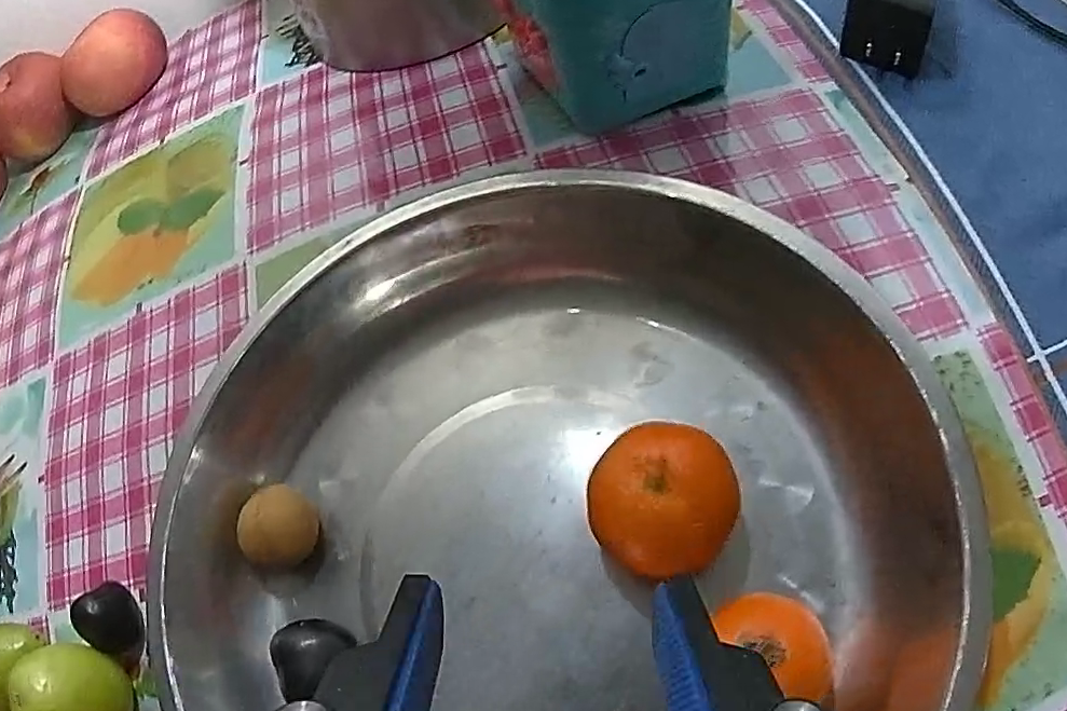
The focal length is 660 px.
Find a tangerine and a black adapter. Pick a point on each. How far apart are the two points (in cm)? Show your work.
Tangerine: at (661, 493), depth: about 15.5 cm
Black adapter: at (889, 16), depth: about 20.5 cm
Difference in the image plane: about 21.6 cm
Depth difference = 20.5 - 15.5 = 5.0 cm
Total distance = sqrt(difference in the image plane^2 + depth difference^2) = sqrt(21.6^2 + 5.0^2) = 22.2 cm
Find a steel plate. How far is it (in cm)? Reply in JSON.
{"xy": [439, 381], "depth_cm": 21.4}
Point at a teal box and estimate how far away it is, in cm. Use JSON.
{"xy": [613, 1], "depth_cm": 17.9}
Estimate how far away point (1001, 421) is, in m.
0.175
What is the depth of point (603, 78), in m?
0.212
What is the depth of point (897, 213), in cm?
20.7
